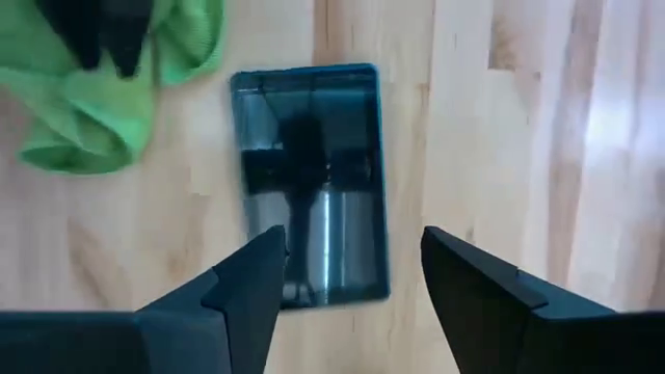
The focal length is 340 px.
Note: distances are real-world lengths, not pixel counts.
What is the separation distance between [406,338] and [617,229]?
0.21m

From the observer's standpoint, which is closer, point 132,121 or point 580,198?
point 132,121

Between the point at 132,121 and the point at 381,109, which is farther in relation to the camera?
the point at 381,109

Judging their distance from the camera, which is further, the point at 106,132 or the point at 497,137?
the point at 497,137

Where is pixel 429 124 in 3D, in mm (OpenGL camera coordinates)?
(79, 51, -269)

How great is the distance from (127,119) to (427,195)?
22.8 centimetres

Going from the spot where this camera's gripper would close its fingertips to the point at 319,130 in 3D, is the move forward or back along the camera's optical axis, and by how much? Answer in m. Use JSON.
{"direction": "forward", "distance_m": 0.153}

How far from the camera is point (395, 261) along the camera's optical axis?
0.926ft

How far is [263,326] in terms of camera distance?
80 millimetres

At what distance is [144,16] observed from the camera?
19.1 centimetres

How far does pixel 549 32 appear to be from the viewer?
10.51 inches

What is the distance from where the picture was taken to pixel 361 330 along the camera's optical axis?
0.946ft

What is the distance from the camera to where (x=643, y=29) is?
27.3 cm

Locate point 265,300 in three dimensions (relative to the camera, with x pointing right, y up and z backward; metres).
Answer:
(-0.016, -0.027, -0.081)

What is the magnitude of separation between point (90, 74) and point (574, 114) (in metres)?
0.36

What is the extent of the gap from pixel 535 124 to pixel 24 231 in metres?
0.41

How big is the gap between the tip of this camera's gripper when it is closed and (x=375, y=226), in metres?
0.17

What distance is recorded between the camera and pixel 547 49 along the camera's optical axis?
269mm

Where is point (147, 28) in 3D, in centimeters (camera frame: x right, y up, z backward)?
(-10.7, 9.3, -19.6)

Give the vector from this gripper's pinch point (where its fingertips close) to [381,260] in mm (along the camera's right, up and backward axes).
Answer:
(32, -41, -172)

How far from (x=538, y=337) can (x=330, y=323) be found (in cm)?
24.8

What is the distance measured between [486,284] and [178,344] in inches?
2.31

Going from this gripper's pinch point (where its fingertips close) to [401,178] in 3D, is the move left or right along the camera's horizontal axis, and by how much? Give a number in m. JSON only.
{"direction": "right", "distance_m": 0.047}

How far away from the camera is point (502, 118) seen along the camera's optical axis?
27.4 cm

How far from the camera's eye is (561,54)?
270mm
